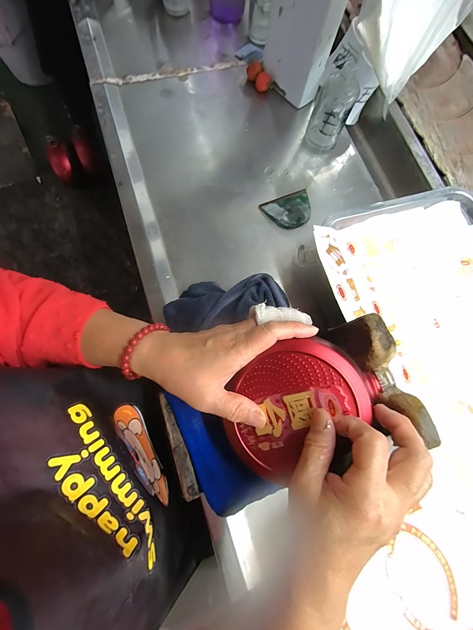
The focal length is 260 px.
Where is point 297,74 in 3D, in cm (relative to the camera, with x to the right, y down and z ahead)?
(10.2, -40.3, 42.9)

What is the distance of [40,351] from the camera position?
0.868 feet

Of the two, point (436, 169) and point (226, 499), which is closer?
point (226, 499)

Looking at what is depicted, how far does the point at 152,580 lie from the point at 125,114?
0.624m

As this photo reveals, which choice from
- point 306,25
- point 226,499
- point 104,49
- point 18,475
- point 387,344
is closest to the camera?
point 18,475

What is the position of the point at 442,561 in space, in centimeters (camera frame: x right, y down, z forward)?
(24.4, 29.3, 30.3)

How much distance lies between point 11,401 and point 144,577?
17.0 cm

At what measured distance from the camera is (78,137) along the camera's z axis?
763 mm

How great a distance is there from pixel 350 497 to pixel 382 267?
29.1 cm

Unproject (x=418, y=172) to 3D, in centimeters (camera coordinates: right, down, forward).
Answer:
(30.2, -23.6, 42.4)

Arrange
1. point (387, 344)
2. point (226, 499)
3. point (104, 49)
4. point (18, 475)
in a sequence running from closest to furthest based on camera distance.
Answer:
point (18, 475)
point (387, 344)
point (226, 499)
point (104, 49)

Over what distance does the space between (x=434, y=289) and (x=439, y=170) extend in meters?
0.218

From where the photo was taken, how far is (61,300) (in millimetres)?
269

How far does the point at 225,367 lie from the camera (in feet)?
0.730

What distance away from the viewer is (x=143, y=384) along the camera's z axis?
34.4cm

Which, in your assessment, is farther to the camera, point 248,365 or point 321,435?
point 248,365

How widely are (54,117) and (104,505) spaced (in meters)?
1.607

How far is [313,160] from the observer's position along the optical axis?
47.8 centimetres

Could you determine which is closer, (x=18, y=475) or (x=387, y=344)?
(x=18, y=475)

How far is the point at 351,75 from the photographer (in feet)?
1.431

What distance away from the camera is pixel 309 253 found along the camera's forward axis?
14.38 inches

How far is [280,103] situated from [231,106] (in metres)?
0.093

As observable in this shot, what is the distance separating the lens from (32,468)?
0.184m
